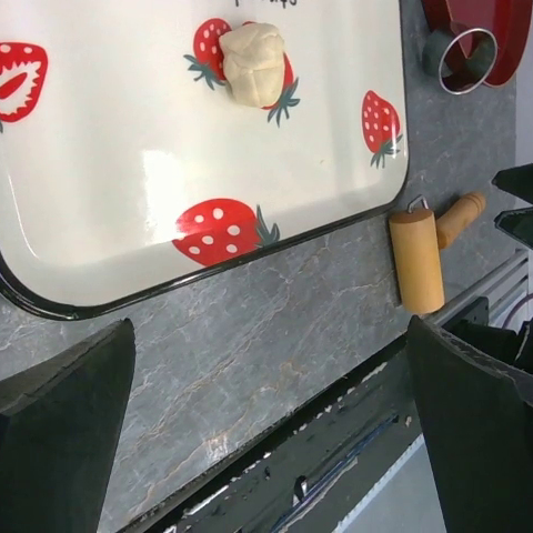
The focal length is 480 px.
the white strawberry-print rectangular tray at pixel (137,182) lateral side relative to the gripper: left
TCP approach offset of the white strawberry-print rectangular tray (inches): 4
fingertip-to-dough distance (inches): 7
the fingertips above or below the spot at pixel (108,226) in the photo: below
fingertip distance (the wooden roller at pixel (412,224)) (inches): 12
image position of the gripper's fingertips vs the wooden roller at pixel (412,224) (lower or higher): lower
